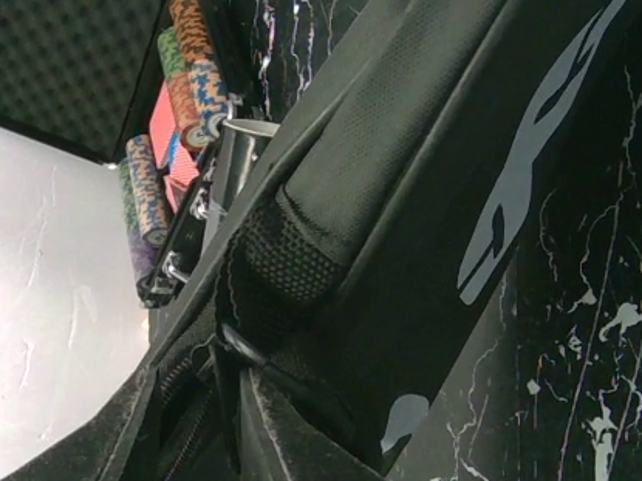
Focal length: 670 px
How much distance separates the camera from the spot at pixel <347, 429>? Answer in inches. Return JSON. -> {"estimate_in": 6.0}
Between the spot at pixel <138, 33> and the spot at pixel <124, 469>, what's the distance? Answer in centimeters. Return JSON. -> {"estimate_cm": 70.5}
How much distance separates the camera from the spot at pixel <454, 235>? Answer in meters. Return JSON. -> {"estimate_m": 0.176}
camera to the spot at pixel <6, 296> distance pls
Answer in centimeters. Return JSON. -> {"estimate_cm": 78.7}
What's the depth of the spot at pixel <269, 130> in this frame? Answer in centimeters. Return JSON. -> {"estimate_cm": 48.0}
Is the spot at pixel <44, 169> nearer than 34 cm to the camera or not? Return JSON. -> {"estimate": false}
